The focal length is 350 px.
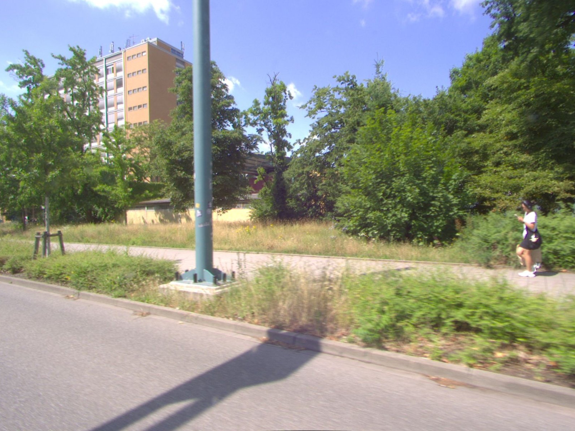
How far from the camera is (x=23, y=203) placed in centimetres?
3348

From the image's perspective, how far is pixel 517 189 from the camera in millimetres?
16107

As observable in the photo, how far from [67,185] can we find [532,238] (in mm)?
12604

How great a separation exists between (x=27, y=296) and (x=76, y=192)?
30.6 meters

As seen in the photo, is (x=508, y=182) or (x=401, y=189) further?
(x=508, y=182)

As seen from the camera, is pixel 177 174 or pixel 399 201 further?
pixel 177 174

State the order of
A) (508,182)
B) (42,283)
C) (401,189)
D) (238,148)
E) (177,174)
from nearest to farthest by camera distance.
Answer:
(42,283) → (401,189) → (508,182) → (177,174) → (238,148)

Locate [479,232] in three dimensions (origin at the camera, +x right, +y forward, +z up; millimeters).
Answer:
(5278, 9401, -436)

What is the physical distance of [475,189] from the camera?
1758 cm

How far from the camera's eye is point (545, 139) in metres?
16.1

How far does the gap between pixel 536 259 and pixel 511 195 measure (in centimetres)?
1009

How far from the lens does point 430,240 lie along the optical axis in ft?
43.5

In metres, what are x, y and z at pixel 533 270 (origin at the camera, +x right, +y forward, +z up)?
(5.34, 7.36, -1.14)

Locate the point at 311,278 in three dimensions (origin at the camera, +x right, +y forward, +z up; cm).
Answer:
(37, 533, -92)

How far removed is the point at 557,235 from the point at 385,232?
5327mm

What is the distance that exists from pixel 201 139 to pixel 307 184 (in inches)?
741

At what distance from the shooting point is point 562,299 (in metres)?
5.63

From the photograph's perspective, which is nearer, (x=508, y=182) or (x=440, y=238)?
(x=440, y=238)

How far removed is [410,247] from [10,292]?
1071 centimetres

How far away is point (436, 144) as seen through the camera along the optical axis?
15.8 metres

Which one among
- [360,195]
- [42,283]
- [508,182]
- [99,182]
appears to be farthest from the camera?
[99,182]

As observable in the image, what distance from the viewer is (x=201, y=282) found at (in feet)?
21.5

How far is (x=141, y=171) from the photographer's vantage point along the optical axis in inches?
1485
